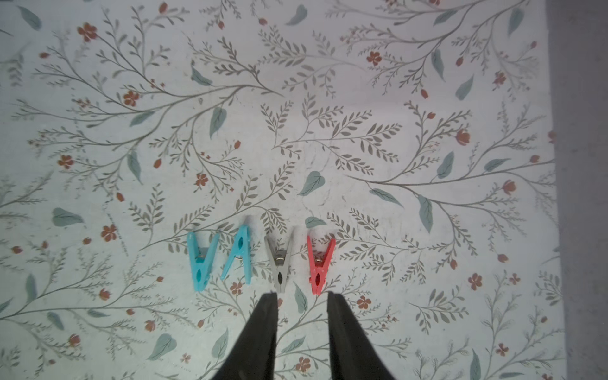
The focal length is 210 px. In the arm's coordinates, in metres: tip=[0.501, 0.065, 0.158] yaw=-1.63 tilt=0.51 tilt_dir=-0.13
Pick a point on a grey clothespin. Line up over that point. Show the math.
Grey clothespin: pixel (279, 256)
Going straight down, the gripper lands at: (298, 241)
Gap right in the picture ≈ -0.020 m
Gap up in the picture ≈ -0.015 m
Picture right, in the arm's axes = (cos(yaw), sin(yaw)) = (cos(-1.63), sin(-1.63)) = (-0.059, -0.998)
Picture up, in the arm's axes = (-sin(yaw), cos(yaw)) = (0.998, -0.059)
Move = gap right * picture right + gap up * picture up = -0.020 * (-0.059, -0.998) + (-0.015) * (0.998, -0.059) = (-0.014, 0.021) m
Target = tip + move = (0.501, 0.065) + (-0.014, 0.021) = (0.487, 0.086) m
Distance to move = sqrt((-0.014)^2 + 0.021^2) = 0.025 m
Lined up before moving (within 0.02 m)? 0.025 >= 0.02, so no
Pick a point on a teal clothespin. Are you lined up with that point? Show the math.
Teal clothespin: pixel (239, 250)
Going straight down, the gripper lands at: (298, 241)
Gap right in the picture ≈ -0.061 m
Gap up in the picture ≈ -0.006 m
Picture right, in the arm's axes = (cos(yaw), sin(yaw)) = (cos(-1.63), sin(-1.63)) = (-0.059, -0.998)
Picture up, in the arm's axes = (-sin(yaw), cos(yaw)) = (0.998, -0.059)
Move = gap right * picture right + gap up * picture up = -0.061 * (-0.059, -0.998) + (-0.006) * (0.998, -0.059) = (-0.002, 0.061) m
Target = tip + move = (0.501, 0.065) + (-0.002, 0.061) = (0.499, 0.126) m
Distance to move = sqrt((-0.002)^2 + 0.061^2) = 0.061 m
Lined up (within 0.02 m)? 0.061 >= 0.02, so no
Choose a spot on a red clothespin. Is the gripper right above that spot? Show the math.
Red clothespin: pixel (317, 269)
Going straight down, the gripper lands at: (298, 241)
Gap right in the picture ≈ 0.021 m
Gap up in the picture ≈ -0.026 m
Picture right, in the arm's axes = (cos(yaw), sin(yaw)) = (cos(-1.63), sin(-1.63)) = (-0.059, -0.998)
Picture up, in the arm's axes = (-sin(yaw), cos(yaw)) = (0.998, -0.059)
Move = gap right * picture right + gap up * picture up = 0.021 * (-0.059, -0.998) + (-0.026) * (0.998, -0.059) = (-0.027, -0.019) m
Target = tip + move = (0.501, 0.065) + (-0.027, -0.019) = (0.474, 0.046) m
Distance to move = sqrt((-0.027)^2 + (-0.019)^2) = 0.033 m
Lined up (within 0.02 m)? 0.033 >= 0.02, so no
